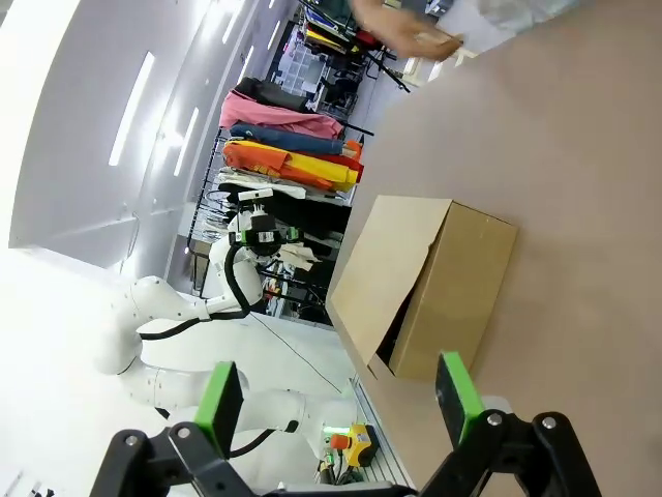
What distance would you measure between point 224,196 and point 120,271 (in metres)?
2.526

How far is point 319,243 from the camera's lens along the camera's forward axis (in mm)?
2105

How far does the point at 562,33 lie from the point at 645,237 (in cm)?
26.9

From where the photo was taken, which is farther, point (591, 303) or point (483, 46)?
point (483, 46)

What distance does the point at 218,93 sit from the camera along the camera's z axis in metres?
5.404

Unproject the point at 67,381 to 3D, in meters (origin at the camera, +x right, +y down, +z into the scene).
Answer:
(-1.314, 0.623, 1.472)

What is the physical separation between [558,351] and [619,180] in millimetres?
148

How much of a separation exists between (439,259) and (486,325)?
0.096m

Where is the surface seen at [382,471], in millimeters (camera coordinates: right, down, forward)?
(112, 478, 737)

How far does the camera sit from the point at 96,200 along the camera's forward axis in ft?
9.123

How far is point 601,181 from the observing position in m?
0.253

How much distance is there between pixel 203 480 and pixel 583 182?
1.120ft

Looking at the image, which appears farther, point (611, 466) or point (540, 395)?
point (540, 395)

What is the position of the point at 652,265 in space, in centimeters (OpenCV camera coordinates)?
(22.0, 0.6, 19.1)

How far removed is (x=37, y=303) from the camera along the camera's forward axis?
1534 mm

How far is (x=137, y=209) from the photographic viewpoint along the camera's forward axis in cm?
382.7

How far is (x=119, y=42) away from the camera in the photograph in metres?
2.187

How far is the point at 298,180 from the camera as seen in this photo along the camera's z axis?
200.4cm

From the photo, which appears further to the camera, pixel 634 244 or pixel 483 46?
pixel 483 46

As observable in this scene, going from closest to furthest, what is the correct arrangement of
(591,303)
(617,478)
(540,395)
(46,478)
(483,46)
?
1. (617,478)
2. (591,303)
3. (540,395)
4. (46,478)
5. (483,46)

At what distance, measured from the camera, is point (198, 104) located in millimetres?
4734

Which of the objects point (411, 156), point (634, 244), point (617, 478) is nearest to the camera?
point (617, 478)

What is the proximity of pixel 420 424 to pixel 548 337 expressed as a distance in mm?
222
